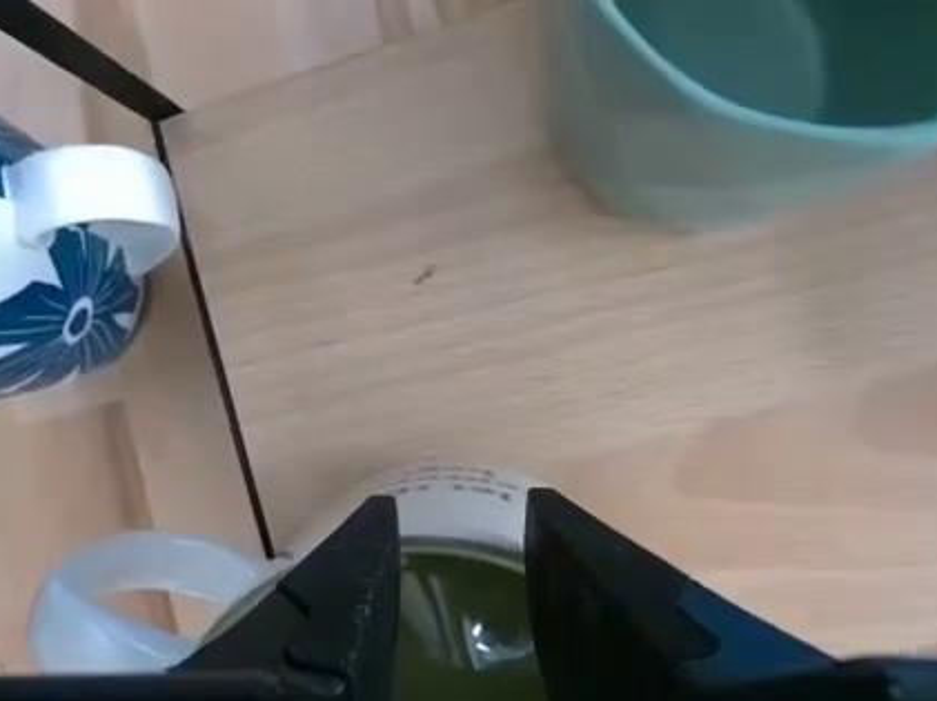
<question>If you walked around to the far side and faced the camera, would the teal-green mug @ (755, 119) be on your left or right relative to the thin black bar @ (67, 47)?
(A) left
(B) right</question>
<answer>A</answer>
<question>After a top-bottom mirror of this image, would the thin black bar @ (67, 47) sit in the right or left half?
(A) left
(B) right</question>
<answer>A</answer>
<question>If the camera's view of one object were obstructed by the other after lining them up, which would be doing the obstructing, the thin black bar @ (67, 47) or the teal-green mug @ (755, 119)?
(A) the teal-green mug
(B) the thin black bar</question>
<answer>A</answer>
